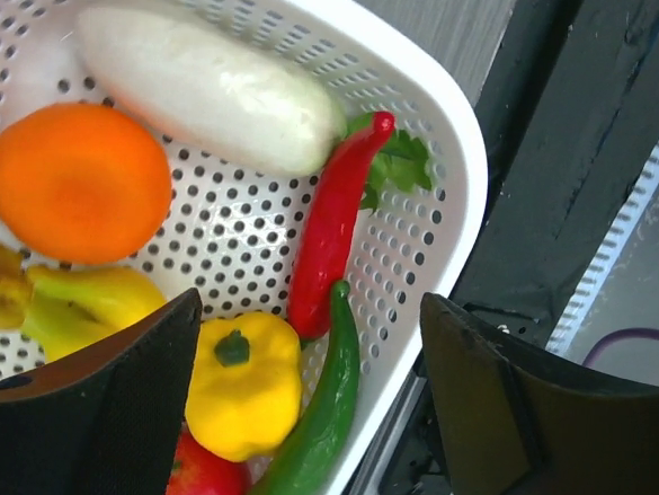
Q1. how much deeper in the frame is the spot at pixel column 46, row 252 than the spot at pixel column 526, row 399
A1. 4.4 in

Q2. how much deeper in the frame is the spot at pixel column 239, row 463 than the spot at pixel column 167, row 405
A2. 6.5 in

Q3. how much deeper in the frame is the spot at pixel column 602, row 147 than the spot at pixel column 7, row 238
A3. 3.5 in

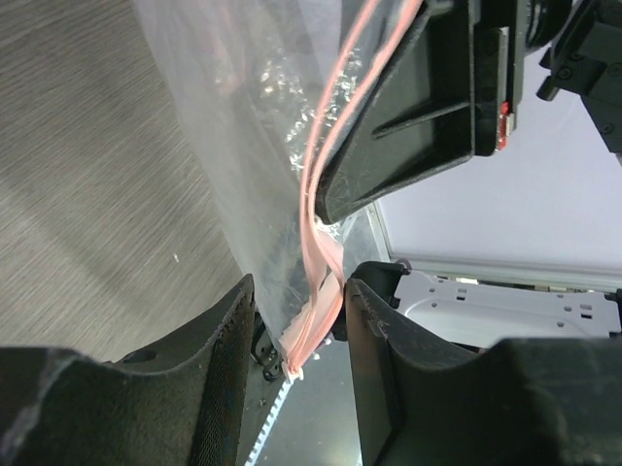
Q4. how much deeper in the frame is the spot at pixel column 603, row 119 than the spot at pixel column 398, row 63
A4. 2.7 in

Q5. how much deeper in the frame is the spot at pixel column 0, row 231 than the spot at pixel column 431, row 126
A5. 2.4 in

Q6. how much deeper in the frame is the spot at pixel column 19, row 298 than the spot at pixel column 508, row 116
A6. 3.0 in

